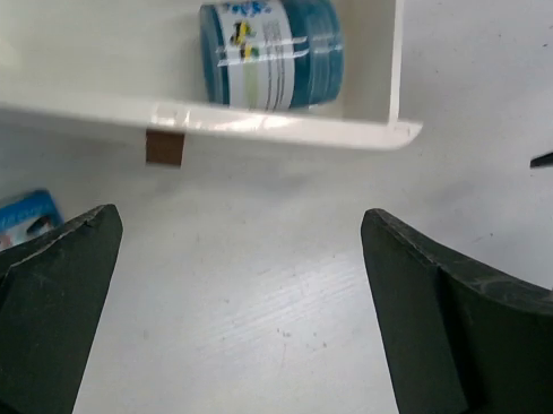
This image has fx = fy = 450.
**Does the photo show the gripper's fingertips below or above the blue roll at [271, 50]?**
below

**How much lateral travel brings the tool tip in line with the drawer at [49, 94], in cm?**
left 8.9 centimeters

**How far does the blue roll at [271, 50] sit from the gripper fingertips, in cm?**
10.8 centimeters

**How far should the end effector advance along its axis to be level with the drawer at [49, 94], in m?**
0.071 meters

